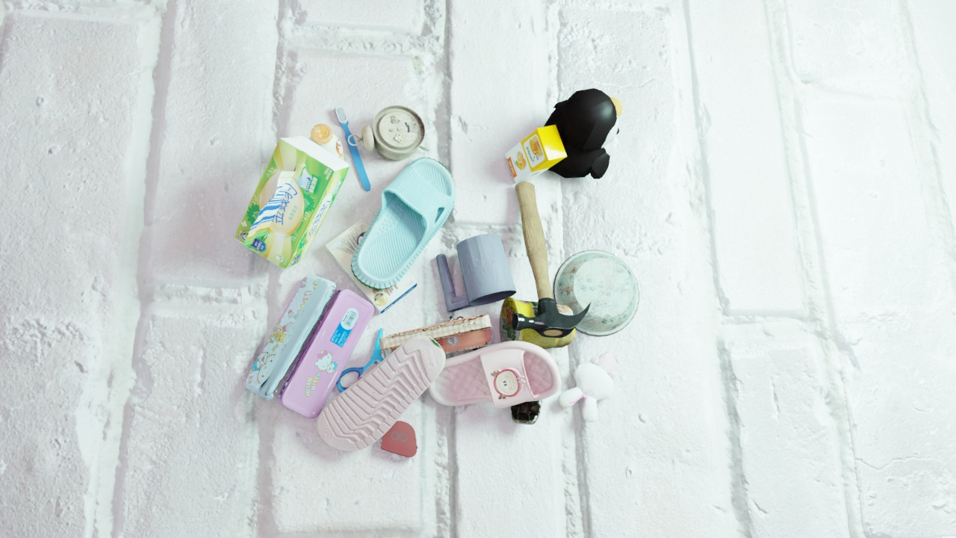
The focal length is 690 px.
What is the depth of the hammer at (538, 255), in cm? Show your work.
Edges: (527, 181), (520, 331)
True span parallel to the image plane ≈ 25.4 cm
Span in pixels = √((527 - 520)² + (331 - 181)²) = 150 px
Depth = focal length × true span / span in pixels = 690 × 25.4 / 150 = 116.8 cm
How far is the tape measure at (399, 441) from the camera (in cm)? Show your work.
Edges: (380, 442), (416, 442)
True span parallel to the image plane ≈ 5.8 cm
Span in pixels = 416 - 380 = 36 px
Depth = focal length × true span / span in pixels = 690 × 5.8 / 36 = 111.2 cm
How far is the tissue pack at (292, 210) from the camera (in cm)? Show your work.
Edges: (319, 145), (265, 258)
True span parallel to the image plane ≈ 19.8 cm
Span in pixels = √((319 - 265)² + (258 - 145)²) = 125 px
Depth = focal length × true span / span in pixels = 690 × 19.8 / 125 = 109.3 cm
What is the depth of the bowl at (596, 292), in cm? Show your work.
Edges: (553, 293), (639, 293)
True span parallel to the image plane ≈ 15.0 cm
Span in pixels = 639 - 553 = 86 px
Depth = focal length × true span / span in pixels = 690 × 15.0 / 86 = 120.3 cm
